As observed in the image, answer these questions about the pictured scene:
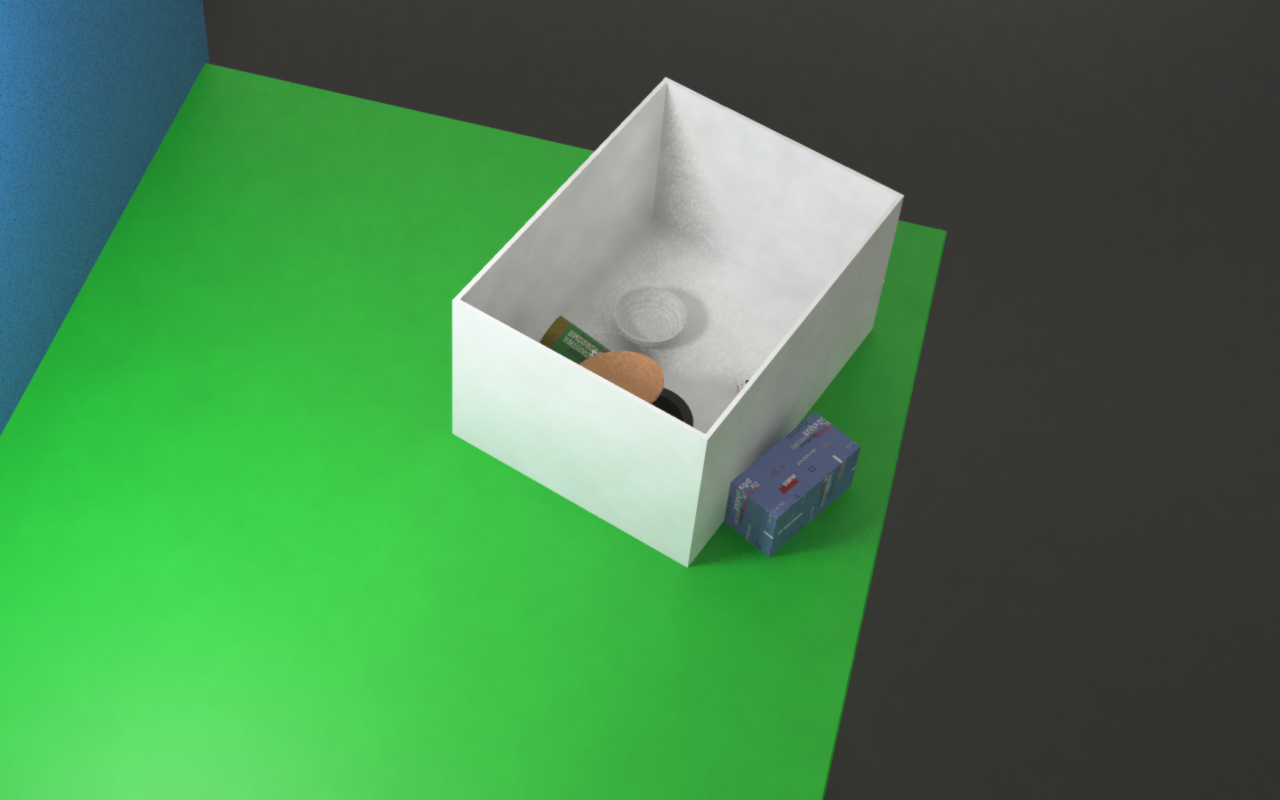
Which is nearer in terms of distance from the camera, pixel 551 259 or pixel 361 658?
pixel 361 658

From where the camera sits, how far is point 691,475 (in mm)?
2152

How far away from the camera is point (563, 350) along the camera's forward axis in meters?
2.308

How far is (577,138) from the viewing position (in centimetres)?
357.5

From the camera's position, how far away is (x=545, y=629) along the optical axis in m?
2.211

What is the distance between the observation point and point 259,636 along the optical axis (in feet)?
7.161

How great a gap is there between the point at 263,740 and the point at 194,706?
79 mm

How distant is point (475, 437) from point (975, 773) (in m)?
0.954

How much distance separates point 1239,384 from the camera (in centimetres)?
334.7

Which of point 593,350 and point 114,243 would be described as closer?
point 593,350

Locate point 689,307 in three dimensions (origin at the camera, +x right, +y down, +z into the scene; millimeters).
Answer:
(56, -105, 2486)

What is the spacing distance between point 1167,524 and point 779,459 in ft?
3.605

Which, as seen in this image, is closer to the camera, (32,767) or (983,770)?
(32,767)

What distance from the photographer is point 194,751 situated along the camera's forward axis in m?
2.099

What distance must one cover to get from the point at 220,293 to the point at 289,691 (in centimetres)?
52.5

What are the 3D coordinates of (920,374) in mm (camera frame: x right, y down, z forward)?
(426, -39, 3315)

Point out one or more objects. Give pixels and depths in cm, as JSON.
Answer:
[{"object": "bowl", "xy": [650, 316], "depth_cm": 246.8}]

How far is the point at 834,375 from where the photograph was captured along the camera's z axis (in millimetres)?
2435
